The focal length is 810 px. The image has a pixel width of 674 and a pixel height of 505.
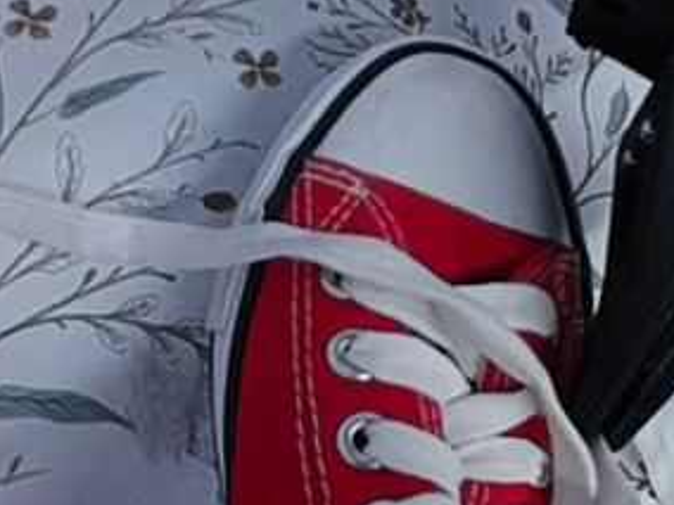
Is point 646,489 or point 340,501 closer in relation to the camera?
point 340,501

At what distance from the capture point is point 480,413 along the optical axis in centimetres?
14.3

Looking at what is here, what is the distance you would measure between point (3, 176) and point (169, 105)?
0.152 ft

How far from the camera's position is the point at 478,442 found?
14.0 cm

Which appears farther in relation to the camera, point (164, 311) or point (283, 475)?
point (164, 311)

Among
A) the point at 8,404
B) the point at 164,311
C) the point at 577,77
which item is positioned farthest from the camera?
the point at 577,77

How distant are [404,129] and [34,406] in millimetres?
98

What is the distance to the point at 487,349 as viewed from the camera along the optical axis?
5.72 inches

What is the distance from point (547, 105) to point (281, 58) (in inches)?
3.55

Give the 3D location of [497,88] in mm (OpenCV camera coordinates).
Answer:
(37, -38, 181)

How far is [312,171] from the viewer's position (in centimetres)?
16.2

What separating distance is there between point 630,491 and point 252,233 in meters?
0.09

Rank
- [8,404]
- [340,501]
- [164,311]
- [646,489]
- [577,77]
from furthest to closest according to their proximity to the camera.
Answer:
[577,77], [646,489], [164,311], [8,404], [340,501]

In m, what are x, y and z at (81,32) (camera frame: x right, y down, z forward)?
(-0.067, -0.056, 0.198)

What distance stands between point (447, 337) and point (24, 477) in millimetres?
91

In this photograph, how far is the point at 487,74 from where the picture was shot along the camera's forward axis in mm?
182

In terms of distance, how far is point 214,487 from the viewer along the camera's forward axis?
0.560 feet

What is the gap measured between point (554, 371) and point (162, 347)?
8.5 cm

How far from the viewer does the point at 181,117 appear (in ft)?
0.66

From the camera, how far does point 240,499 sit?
5.41 inches

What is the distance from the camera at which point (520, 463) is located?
142 mm

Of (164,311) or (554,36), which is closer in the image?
(164,311)

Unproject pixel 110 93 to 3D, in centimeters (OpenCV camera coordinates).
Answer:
(-5.7, -3.9, 19.5)
